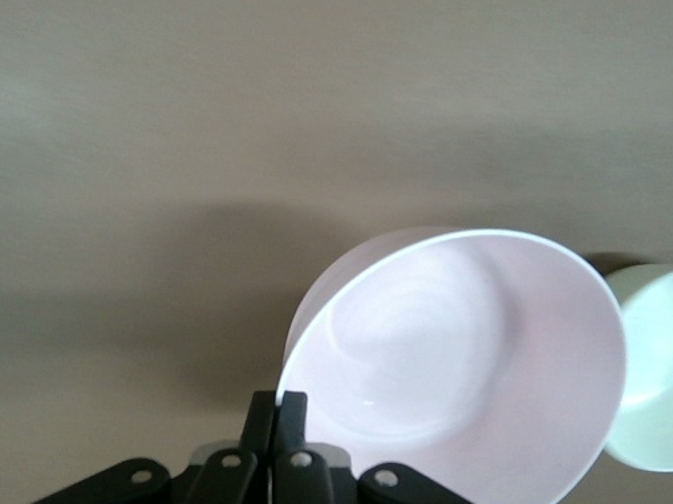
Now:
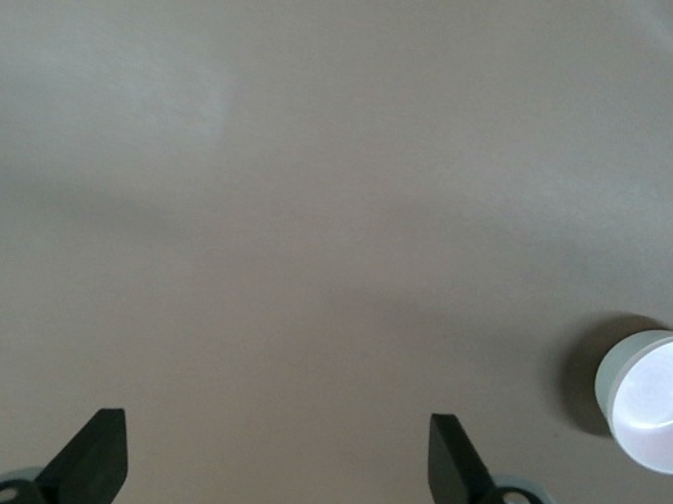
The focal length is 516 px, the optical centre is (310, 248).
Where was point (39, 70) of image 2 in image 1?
out of view
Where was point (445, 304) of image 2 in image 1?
hidden
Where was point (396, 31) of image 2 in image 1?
out of view
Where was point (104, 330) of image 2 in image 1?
out of view
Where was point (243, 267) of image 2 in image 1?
out of view
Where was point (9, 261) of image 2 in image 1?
out of view
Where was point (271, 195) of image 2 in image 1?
out of view
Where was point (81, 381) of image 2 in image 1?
out of view
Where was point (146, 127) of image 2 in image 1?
out of view
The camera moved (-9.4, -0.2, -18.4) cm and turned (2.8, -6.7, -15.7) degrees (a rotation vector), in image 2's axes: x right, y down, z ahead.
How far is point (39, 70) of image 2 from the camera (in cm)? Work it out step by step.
Same point in image 1: out of view, so can't triangulate
Depth by eye ~ 43.6 cm
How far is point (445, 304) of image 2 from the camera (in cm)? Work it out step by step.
Same point in image 1: hidden, so can't triangulate
Depth by eye ~ 45.4 cm
